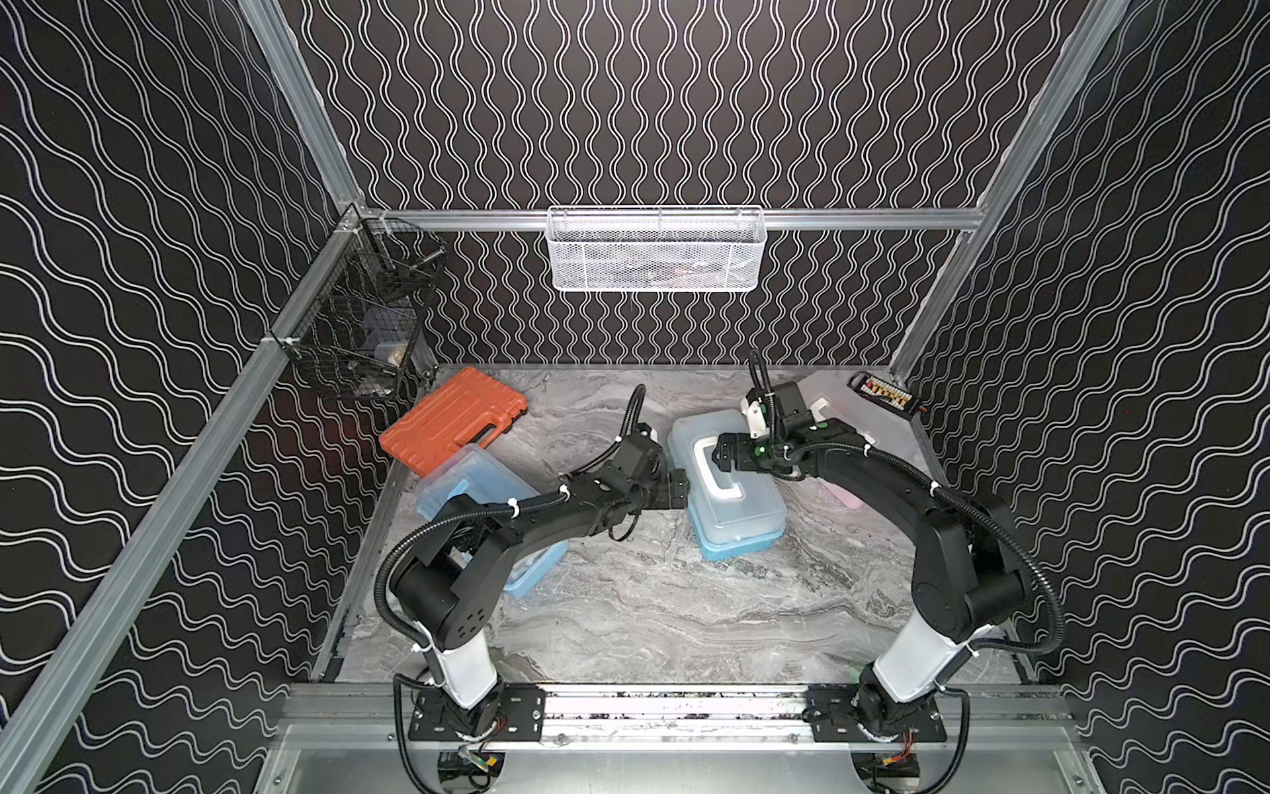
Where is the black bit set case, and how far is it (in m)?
(876, 390), 1.156 m
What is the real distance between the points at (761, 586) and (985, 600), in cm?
44.2
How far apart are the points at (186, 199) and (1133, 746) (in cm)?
138.5
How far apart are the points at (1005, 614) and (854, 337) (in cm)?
82.6
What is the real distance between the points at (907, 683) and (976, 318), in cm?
73.3
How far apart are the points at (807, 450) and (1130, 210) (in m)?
0.542
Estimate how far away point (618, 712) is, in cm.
77.2
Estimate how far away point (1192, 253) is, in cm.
58.1
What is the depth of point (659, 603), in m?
0.868
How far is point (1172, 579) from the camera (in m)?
0.602
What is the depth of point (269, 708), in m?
0.732
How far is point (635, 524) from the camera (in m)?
0.817
